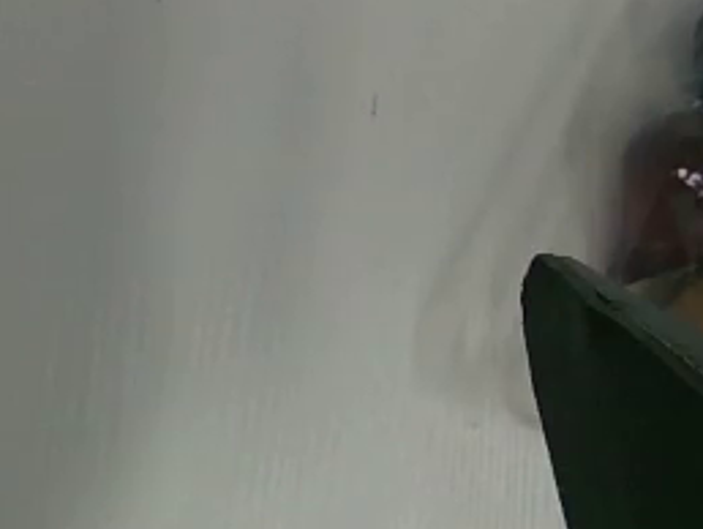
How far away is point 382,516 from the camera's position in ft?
1.27

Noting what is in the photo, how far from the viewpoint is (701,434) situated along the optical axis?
0.10m

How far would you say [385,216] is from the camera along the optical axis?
38.4 cm

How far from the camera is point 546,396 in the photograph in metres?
0.15

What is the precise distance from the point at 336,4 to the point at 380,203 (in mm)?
73

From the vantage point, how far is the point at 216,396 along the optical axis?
371mm

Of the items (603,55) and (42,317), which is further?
(603,55)

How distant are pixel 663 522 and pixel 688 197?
10.77 inches

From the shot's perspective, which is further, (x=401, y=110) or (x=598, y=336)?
(x=401, y=110)

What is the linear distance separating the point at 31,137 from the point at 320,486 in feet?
0.51

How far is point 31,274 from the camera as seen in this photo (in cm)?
35.4

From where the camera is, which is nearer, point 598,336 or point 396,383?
point 598,336

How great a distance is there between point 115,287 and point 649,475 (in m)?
0.27

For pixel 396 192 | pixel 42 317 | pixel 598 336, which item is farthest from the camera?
pixel 396 192

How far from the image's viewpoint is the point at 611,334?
0.12m

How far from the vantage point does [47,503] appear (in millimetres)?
357

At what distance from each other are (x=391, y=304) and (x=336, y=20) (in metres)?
0.10

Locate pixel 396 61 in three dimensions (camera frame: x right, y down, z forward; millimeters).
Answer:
(16, -73, 384)

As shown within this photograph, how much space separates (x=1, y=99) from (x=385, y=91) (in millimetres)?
136

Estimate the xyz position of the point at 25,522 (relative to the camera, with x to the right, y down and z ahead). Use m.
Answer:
(-0.109, 0.086, 0.356)

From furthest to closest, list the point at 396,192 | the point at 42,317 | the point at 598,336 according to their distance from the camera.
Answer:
the point at 396,192, the point at 42,317, the point at 598,336

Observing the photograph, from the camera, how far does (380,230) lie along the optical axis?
38.4cm

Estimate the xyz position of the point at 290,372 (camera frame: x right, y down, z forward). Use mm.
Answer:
(-22, 37, 377)
